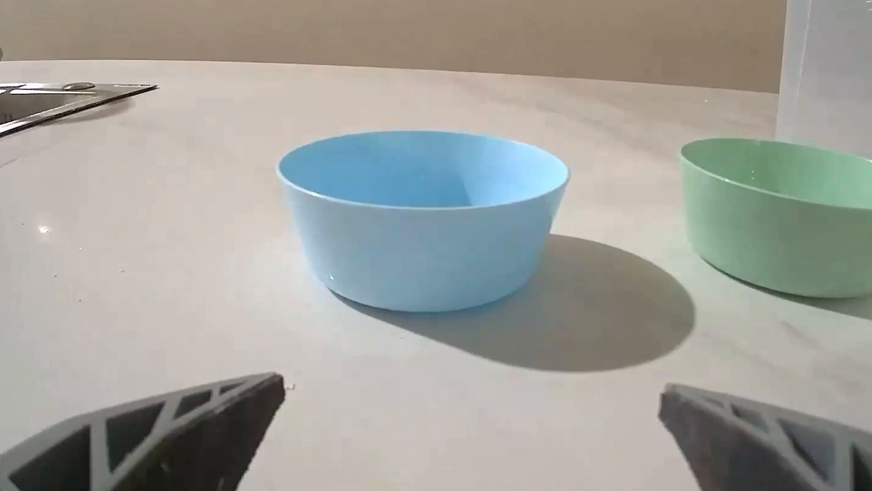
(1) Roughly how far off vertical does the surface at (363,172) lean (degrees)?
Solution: 19
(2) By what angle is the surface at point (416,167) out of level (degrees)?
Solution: 74
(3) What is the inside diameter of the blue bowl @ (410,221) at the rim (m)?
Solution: 0.112
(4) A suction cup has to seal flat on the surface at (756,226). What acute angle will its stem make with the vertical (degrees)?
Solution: 75
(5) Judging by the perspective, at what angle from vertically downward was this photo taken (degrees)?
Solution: 66
